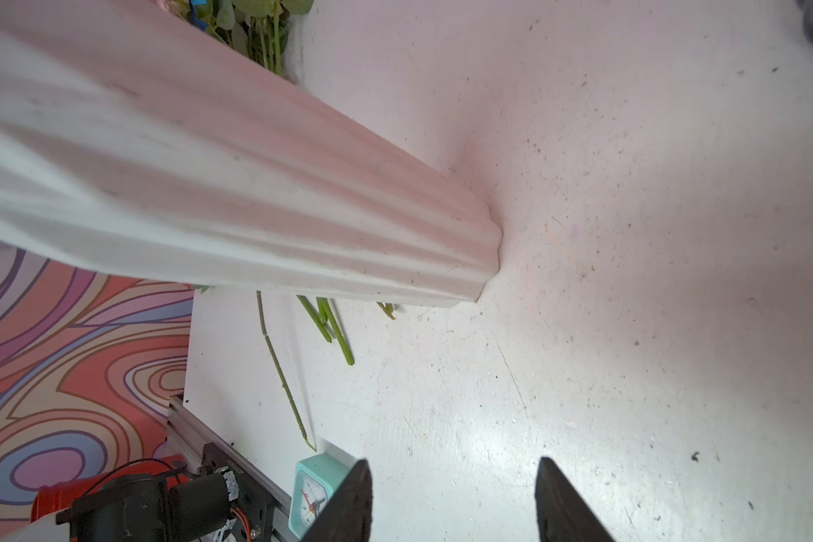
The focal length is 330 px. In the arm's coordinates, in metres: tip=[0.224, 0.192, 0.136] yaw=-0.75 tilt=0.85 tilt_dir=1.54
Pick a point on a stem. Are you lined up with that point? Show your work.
Stem: pixel (273, 361)
Where the gripper would land, going straight down: (569, 404)
Gap right in the picture ≈ -0.343 m
Gap up in the picture ≈ 0.011 m
Picture right, in the arm's axes = (cos(yaw), sin(yaw)) = (cos(-0.75), sin(-0.75)) = (0.732, -0.682)
Picture up, in the arm's axes = (-sin(yaw), cos(yaw)) = (0.682, 0.732)
Move = gap right × picture right + gap up × picture up = -0.343 × (0.732, -0.682) + 0.011 × (0.682, 0.732) = (-0.244, 0.242) m
Goal = tip + move = (0.224, 0.192) + (-0.244, 0.242) = (-0.020, 0.434) m
Distance to move = √((-0.244)² + 0.242²) = 0.344 m
Lined up (within 0.02 m)? 0.344 ≥ 0.02, so no
